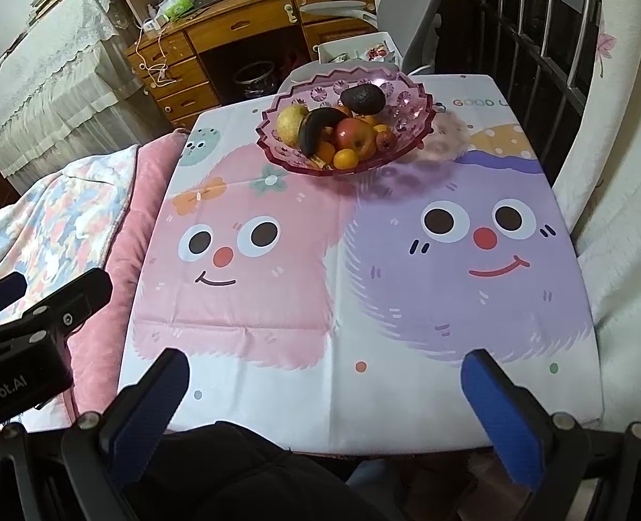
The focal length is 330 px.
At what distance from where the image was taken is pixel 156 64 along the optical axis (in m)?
1.175

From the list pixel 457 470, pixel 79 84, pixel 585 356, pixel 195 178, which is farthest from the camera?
pixel 79 84

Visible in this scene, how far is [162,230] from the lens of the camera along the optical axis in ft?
1.716

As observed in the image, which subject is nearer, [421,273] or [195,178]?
[421,273]

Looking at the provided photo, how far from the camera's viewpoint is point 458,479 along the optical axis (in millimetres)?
726

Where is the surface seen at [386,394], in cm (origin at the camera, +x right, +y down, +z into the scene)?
(7.2, 14.6, 32.8)

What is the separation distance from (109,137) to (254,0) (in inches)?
41.72

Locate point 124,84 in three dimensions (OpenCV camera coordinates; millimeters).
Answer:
(-996, -882, 1239)

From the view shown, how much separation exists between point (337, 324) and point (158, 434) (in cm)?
30.3

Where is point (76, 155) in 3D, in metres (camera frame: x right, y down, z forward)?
(-1.439, -0.611, 1.430)

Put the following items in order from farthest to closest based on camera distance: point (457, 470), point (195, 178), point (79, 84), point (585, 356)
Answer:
point (79, 84) → point (457, 470) → point (195, 178) → point (585, 356)

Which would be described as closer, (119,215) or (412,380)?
(412,380)

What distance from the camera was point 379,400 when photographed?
0.327 m

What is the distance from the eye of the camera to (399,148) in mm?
439

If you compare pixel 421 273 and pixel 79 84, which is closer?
pixel 421 273

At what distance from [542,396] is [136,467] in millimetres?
379

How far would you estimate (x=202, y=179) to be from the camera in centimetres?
55.9

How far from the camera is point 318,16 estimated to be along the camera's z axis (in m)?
1.046

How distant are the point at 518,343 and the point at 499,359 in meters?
0.031

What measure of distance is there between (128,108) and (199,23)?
1.925 ft

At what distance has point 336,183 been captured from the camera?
1.571ft

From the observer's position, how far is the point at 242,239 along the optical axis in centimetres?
47.0

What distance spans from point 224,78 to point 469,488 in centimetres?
200.3
